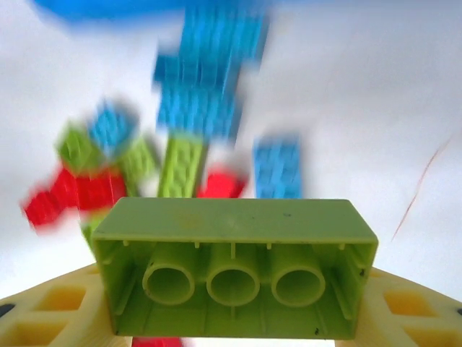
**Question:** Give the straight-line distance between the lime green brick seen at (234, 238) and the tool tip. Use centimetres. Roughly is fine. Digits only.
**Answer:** 4

